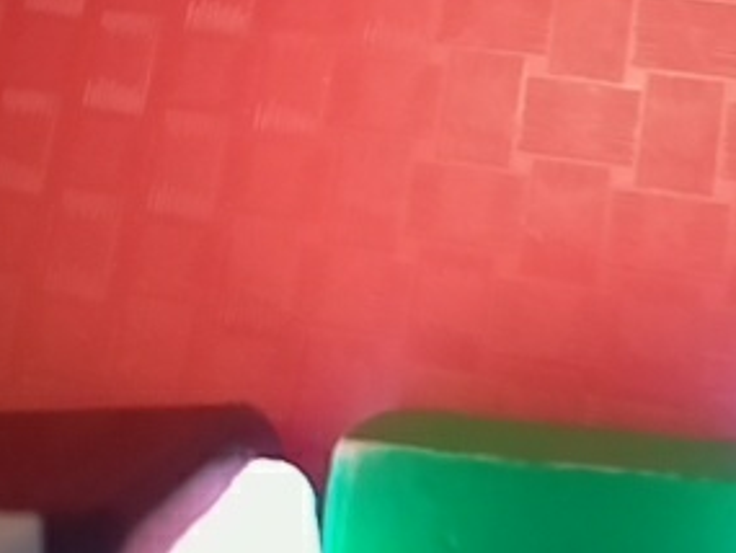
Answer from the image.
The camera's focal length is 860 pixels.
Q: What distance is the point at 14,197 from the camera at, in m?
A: 0.090 m
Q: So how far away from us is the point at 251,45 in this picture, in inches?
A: 3.3 in
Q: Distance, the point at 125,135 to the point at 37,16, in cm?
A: 1.6 cm
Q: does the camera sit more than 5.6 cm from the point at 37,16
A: yep
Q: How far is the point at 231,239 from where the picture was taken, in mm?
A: 84 mm
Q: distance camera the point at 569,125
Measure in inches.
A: 3.0 in
